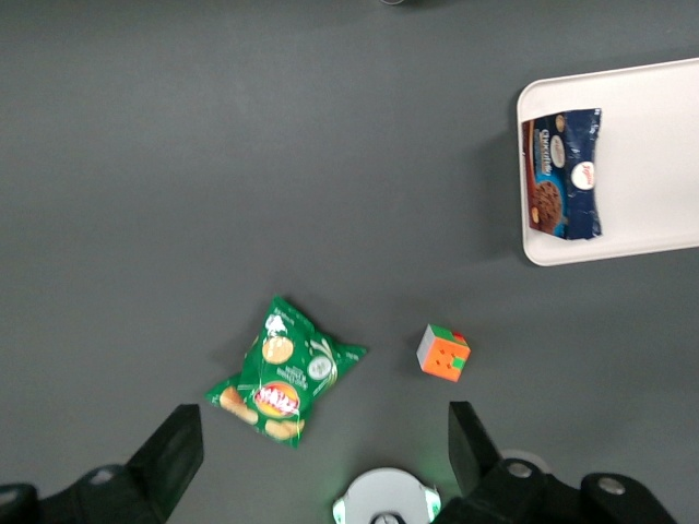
Q1. What distance separates point (251, 324) from the camera?
A1. roughly 0.642 meters

Q2. Is point (664, 272) more distant from the camera than 1 meter?
A2. no

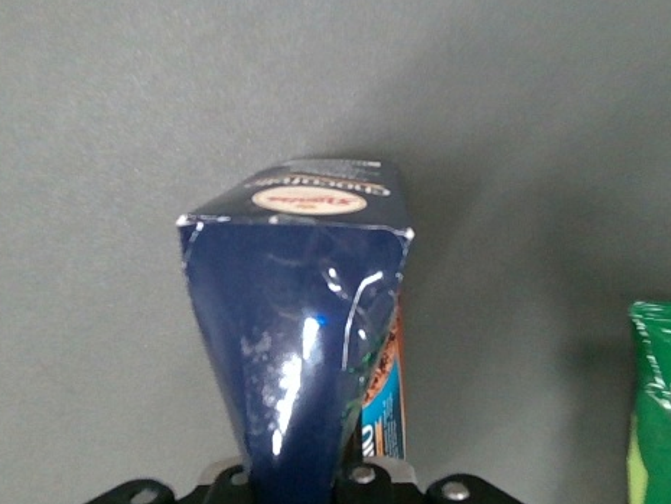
Q3. What distance separates point (243, 318) from the camera?
A3. roughly 0.102 meters

Q4. Is point (657, 409) more distant from the camera than 0.09 meters?
A4. yes

